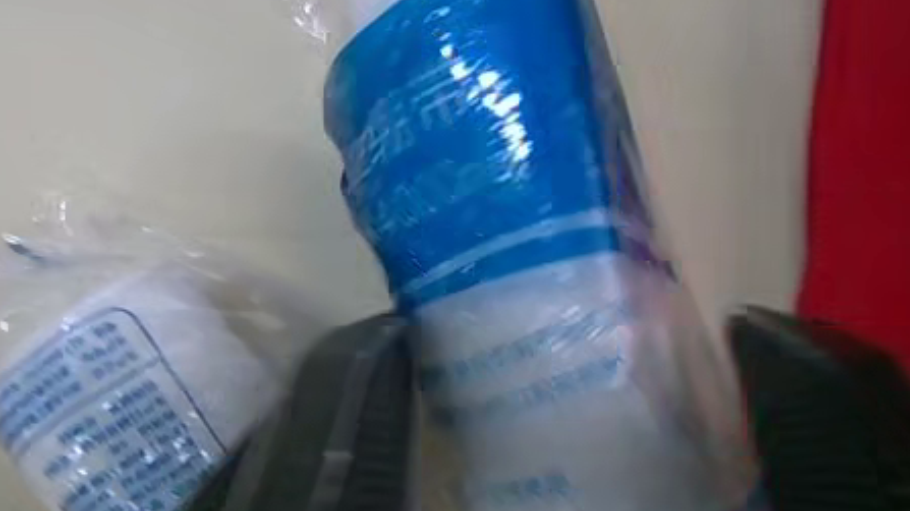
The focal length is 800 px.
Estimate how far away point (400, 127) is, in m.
0.10
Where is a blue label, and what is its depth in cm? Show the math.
Location: (475, 108)
Edges: (345, 168), (622, 98)
Size in pixels = √((622 - 345)² + (168 - 98)²) = 286 px
Physical size ≈ 3.6 cm
Depth = focal length × physical size / size in pixels = 800 × 3.6 / 286 = 10.1 cm
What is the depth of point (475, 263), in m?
0.09
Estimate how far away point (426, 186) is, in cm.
9.5
